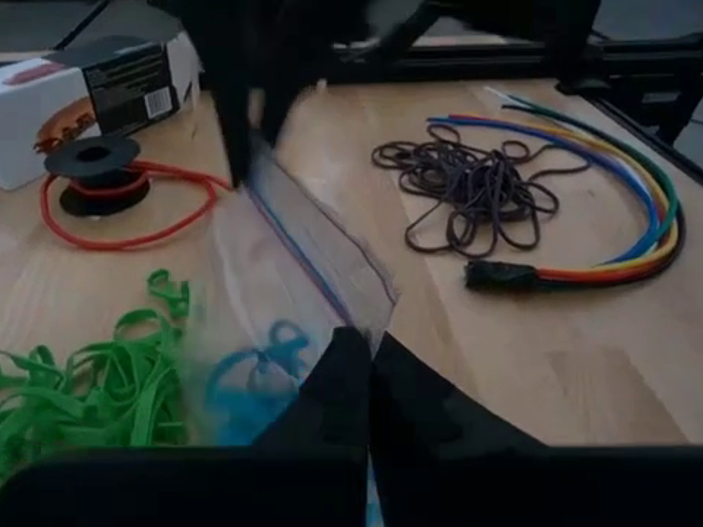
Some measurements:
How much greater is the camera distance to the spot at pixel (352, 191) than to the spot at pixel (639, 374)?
128 mm
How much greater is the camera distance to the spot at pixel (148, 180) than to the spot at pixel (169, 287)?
92 mm
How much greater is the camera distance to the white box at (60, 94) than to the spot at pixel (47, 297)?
97 mm
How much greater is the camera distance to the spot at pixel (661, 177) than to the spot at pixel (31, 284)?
107 mm
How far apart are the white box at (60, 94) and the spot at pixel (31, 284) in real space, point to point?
178 mm
